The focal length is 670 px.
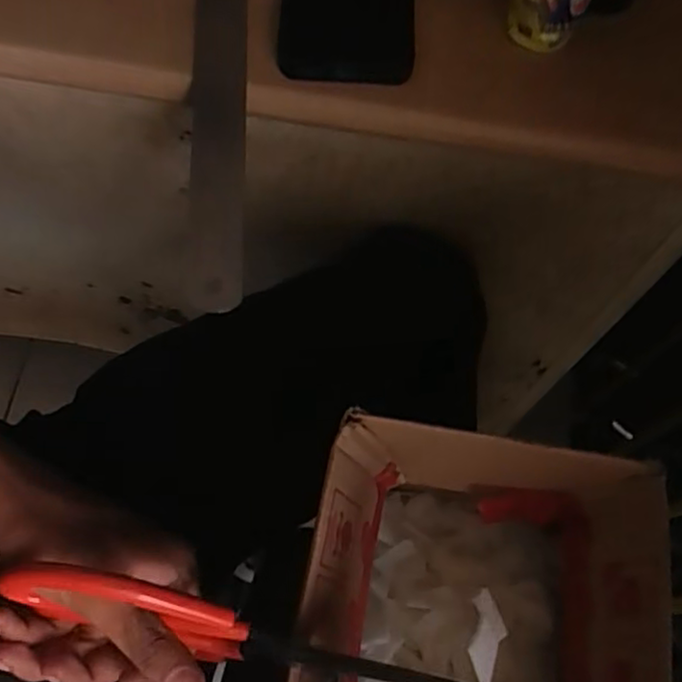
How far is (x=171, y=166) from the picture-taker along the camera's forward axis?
1.698ft

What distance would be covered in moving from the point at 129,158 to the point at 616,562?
16.93 inches

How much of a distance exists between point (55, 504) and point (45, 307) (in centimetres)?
64.3

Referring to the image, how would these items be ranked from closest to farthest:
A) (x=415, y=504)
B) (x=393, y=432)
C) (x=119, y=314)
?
(x=393, y=432) → (x=415, y=504) → (x=119, y=314)

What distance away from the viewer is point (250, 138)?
465 mm

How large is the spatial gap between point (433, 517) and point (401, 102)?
280 mm

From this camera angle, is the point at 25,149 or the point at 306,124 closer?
the point at 306,124

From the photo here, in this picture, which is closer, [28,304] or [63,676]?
[63,676]

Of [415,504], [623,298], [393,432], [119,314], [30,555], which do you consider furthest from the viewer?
[119,314]

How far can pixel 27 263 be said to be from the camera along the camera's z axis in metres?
0.74

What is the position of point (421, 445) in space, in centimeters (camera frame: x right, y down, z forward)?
(4.4, 5.9, 36.6)

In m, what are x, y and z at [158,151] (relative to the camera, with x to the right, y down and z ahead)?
(-0.133, -0.134, 0.499)

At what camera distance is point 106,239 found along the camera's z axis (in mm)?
657

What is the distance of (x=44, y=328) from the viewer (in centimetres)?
91.2

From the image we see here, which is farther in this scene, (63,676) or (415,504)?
(415,504)

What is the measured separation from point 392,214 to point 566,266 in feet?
0.47

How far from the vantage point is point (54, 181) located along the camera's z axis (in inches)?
22.23

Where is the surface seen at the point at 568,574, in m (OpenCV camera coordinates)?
(0.146, 0.151, 0.419)

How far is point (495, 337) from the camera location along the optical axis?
0.68 metres

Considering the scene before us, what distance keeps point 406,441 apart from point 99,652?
0.611ft

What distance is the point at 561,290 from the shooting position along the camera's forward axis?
0.58 metres

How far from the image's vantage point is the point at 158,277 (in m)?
0.72

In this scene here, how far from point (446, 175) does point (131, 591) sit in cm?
34.4
